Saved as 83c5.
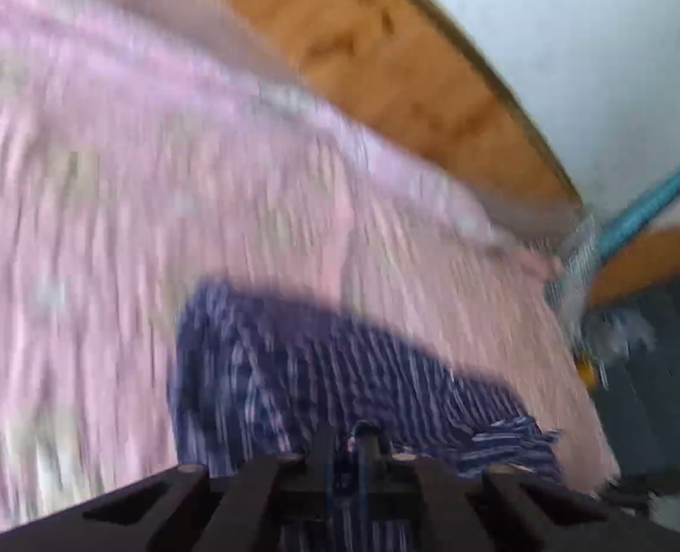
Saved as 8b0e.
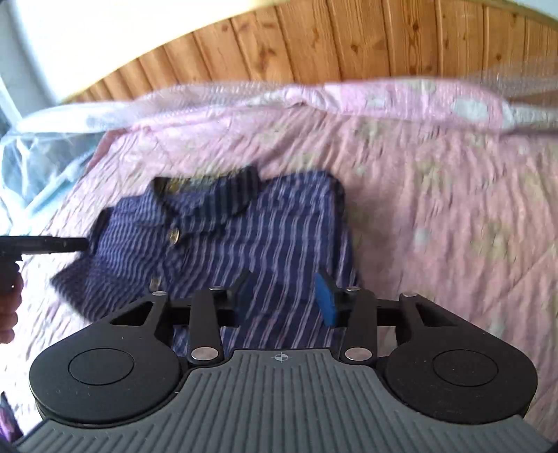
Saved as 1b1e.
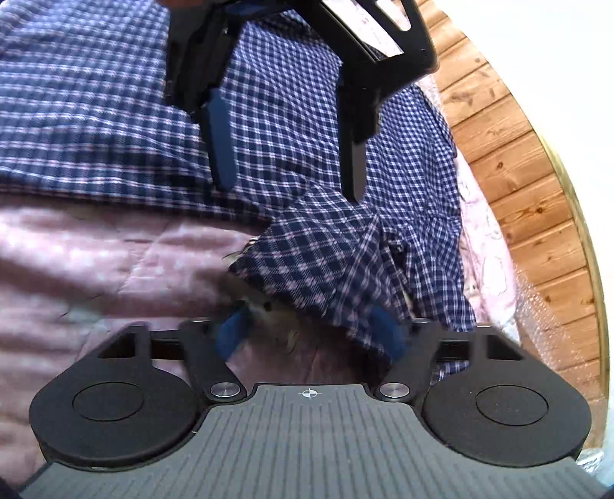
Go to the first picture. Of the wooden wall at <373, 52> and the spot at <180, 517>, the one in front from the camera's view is the spot at <180, 517>.
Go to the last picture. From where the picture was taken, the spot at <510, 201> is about 46 centimeters away.
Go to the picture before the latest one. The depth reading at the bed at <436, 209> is 24 centimeters.
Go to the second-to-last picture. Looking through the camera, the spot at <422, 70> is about 35 centimeters away.
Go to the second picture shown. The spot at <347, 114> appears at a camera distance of 39 centimeters.
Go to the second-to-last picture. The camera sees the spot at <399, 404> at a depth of 4 centimeters.
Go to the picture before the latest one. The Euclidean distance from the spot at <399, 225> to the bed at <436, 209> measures 5 centimeters.
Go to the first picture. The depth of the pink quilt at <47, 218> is 21 centimeters.
